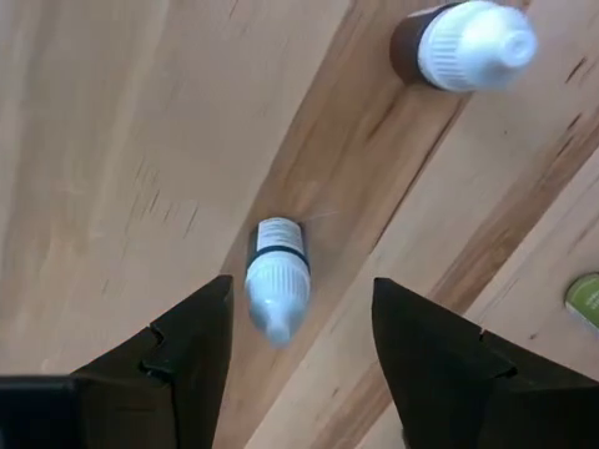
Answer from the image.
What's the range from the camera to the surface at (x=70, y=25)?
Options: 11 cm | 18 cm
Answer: 11 cm
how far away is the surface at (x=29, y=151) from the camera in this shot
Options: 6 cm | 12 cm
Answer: 12 cm
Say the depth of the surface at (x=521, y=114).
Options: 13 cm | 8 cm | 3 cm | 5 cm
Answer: 13 cm
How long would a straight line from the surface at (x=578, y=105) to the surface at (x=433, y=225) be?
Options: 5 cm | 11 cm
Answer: 5 cm
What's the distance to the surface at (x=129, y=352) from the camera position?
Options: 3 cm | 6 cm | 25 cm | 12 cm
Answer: 6 cm
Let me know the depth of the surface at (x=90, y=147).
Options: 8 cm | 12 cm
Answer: 12 cm
